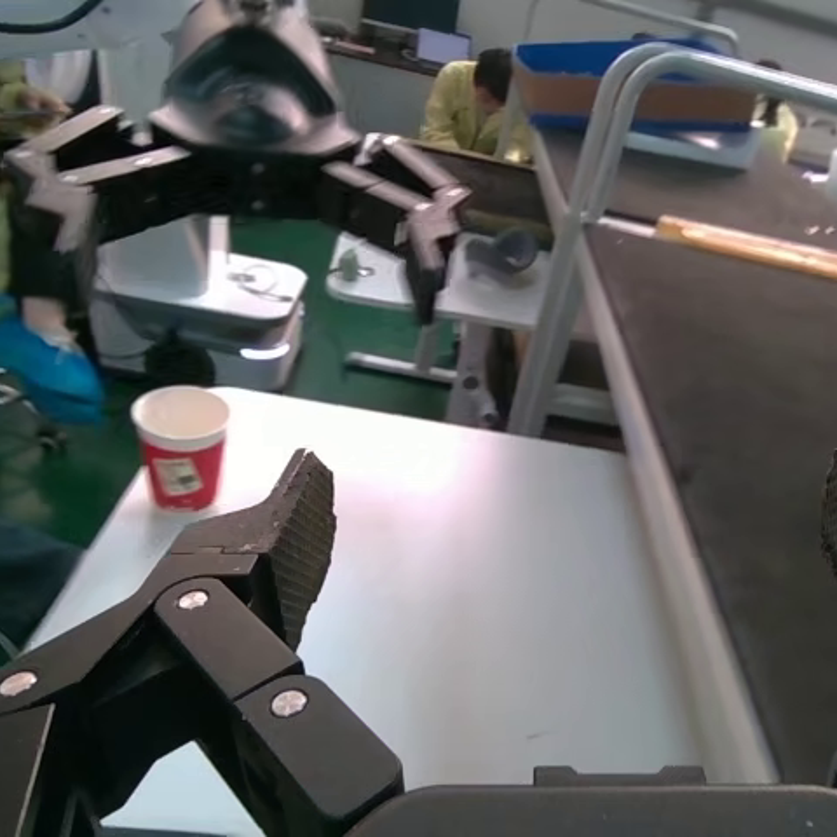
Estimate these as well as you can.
Lengthwise, the red paper cup @ (178, 414) comes in at around 11.6 cm.
The camera sees the red paper cup @ (178, 414) at a depth of 70.7 cm.
